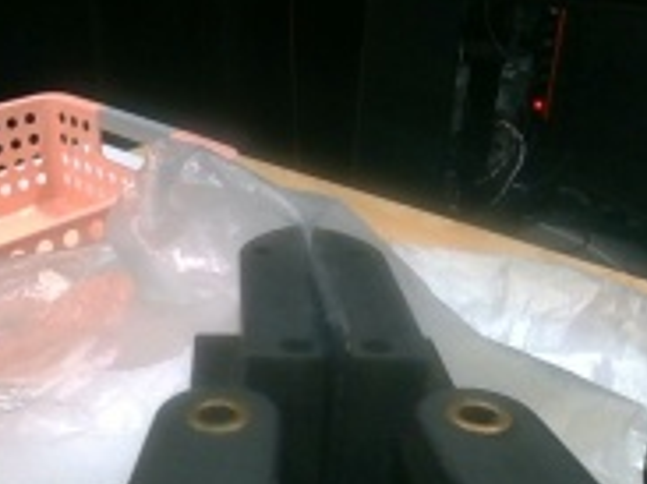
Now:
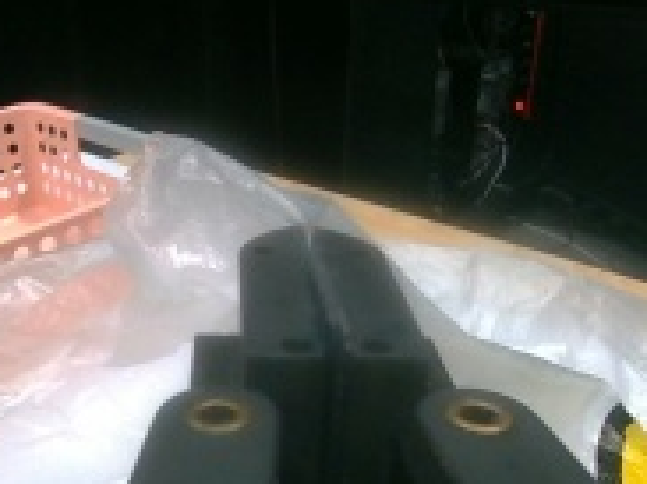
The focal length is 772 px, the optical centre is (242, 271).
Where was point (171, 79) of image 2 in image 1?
[189, 72]
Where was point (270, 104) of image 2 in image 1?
[287, 98]
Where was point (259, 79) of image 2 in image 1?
[277, 73]
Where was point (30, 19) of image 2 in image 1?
[49, 9]
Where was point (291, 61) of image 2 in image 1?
[310, 56]
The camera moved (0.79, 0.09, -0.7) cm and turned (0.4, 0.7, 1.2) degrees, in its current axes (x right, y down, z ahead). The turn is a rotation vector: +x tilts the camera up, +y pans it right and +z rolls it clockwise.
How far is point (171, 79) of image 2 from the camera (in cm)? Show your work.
Match in image 1: (189, 72)
Lens distortion: small
Corrected for the turn = (189, 72) rotated by (-0.4, -0.7, -1.2) degrees = (176, 79)
Disparity in x = 176 - 171 = 5 px, too small to triangulate
Depth ≈ 148.8 cm
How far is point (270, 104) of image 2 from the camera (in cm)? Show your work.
Match in image 1: (287, 98)
Lens distortion: small
Corrected for the turn = (287, 98) rotated by (-0.4, -0.7, -1.2) degrees = (274, 103)
Disparity in x = 274 - 270 = 4 px, too small to triangulate
Depth ≈ 166.7 cm
